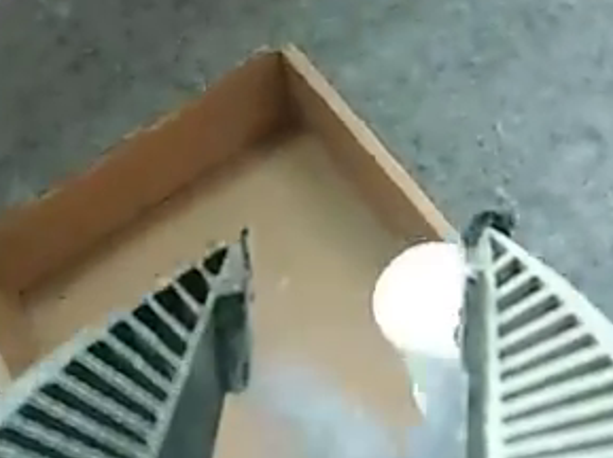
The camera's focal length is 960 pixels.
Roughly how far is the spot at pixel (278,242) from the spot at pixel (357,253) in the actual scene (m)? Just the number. 0.032
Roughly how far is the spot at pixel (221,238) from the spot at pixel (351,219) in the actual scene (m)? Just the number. 0.052
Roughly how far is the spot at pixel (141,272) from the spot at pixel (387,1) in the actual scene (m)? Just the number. 0.162
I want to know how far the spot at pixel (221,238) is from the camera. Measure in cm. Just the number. 38.2
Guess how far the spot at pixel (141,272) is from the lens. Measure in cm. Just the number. 38.3
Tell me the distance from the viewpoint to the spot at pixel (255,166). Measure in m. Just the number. 0.394
